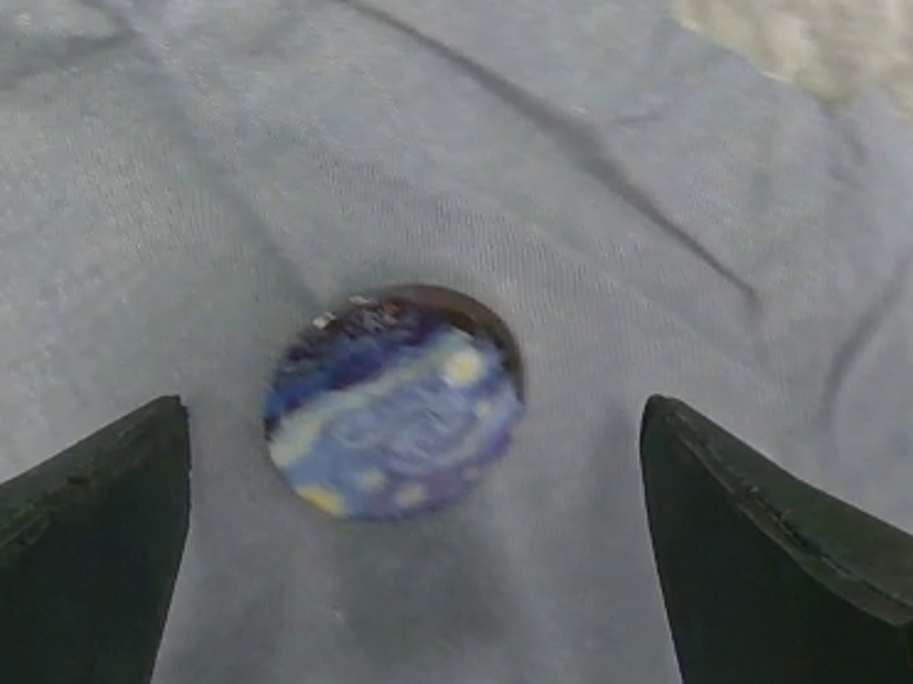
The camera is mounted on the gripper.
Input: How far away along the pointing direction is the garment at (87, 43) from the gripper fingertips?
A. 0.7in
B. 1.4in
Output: B. 1.4in
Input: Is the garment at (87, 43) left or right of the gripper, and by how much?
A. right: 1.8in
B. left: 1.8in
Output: B. left: 1.8in
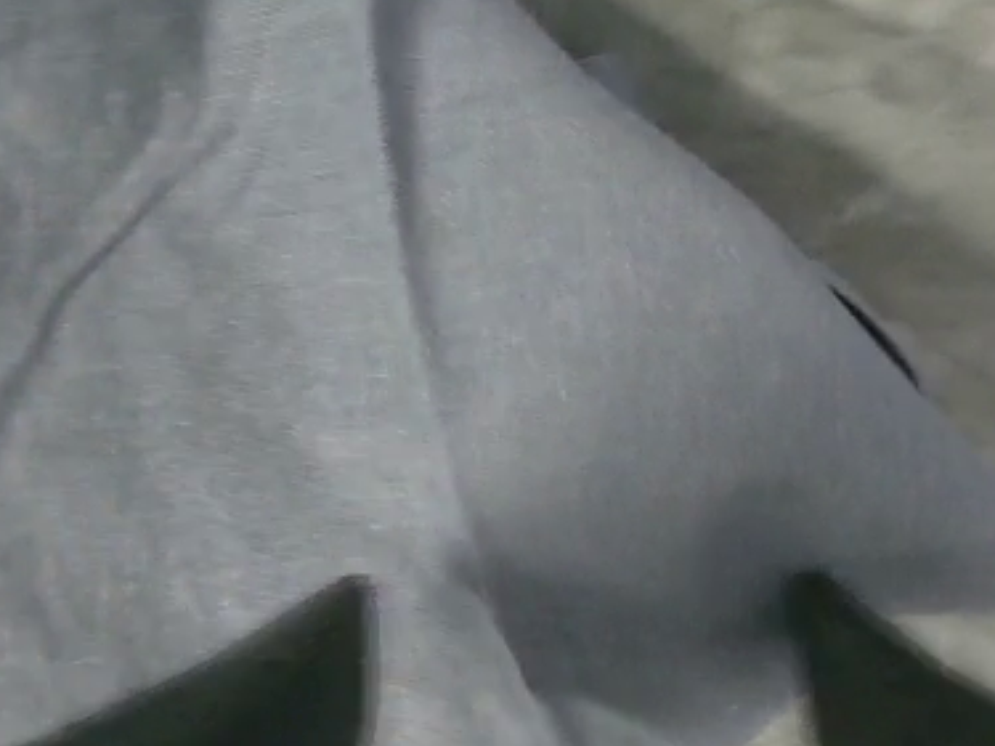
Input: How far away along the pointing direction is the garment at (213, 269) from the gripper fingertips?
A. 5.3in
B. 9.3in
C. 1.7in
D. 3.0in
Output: D. 3.0in
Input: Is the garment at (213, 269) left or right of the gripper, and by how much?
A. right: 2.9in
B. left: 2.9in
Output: B. left: 2.9in
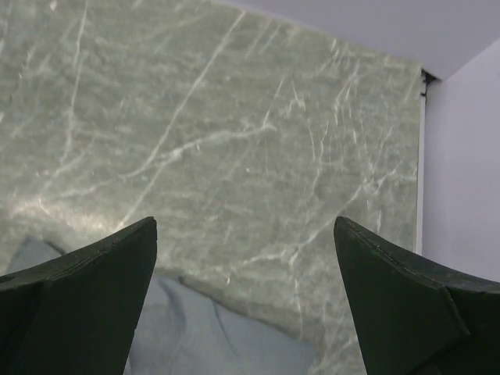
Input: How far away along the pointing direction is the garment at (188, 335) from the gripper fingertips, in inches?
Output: 0.6in.
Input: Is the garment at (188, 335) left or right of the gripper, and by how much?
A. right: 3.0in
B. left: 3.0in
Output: B. left: 3.0in
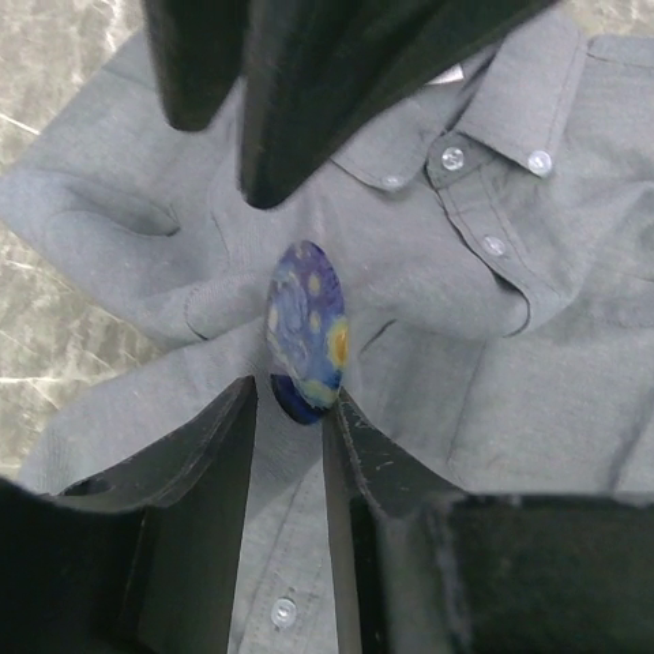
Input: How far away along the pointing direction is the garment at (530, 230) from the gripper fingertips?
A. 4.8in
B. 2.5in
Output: A. 4.8in
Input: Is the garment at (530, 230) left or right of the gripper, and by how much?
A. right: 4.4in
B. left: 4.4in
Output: A. right: 4.4in
